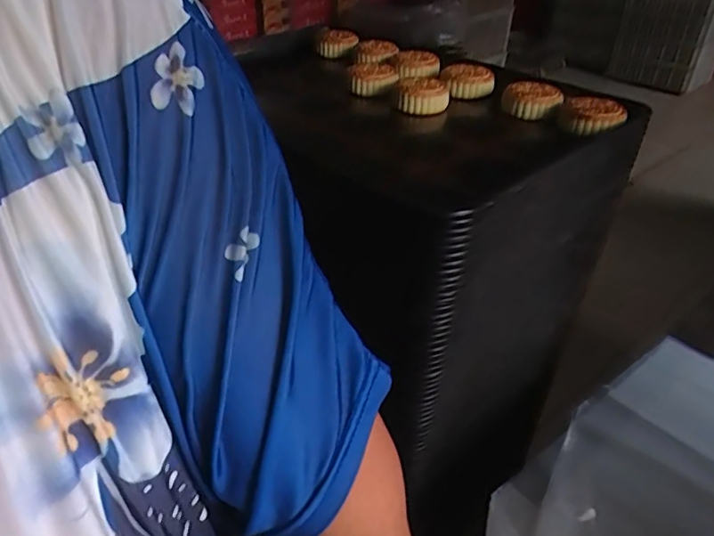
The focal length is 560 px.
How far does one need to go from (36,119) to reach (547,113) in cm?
67.6

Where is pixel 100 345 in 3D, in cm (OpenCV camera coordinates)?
(-9.0, 2.7, 19.5)

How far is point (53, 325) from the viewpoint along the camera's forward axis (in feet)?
0.606

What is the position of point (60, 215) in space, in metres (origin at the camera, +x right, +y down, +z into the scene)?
(-0.093, -0.016, 0.175)

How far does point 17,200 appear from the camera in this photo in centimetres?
16.9

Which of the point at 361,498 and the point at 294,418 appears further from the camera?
the point at 361,498

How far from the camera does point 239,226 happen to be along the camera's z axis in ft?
0.687

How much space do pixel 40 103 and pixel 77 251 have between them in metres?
0.046

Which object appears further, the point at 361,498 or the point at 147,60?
the point at 361,498

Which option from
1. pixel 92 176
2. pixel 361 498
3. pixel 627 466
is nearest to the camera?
pixel 92 176

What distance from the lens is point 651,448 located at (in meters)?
0.650

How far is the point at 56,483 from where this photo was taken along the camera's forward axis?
19.6 cm

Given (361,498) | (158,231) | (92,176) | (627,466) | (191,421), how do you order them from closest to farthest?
1. (92,176)
2. (158,231)
3. (191,421)
4. (361,498)
5. (627,466)

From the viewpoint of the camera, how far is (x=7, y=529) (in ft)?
0.622

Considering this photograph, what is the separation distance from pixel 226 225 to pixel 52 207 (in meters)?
0.058

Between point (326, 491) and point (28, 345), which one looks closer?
point (28, 345)

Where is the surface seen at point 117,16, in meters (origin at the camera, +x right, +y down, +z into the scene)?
(-0.076, -0.080, 0.177)

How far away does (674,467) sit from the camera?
62.6 centimetres

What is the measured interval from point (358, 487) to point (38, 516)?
137 millimetres

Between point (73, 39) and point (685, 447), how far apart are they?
2.399ft

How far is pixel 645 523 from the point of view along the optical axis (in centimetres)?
56.9

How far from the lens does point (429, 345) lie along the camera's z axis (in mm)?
545

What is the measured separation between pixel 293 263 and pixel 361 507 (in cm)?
12.6
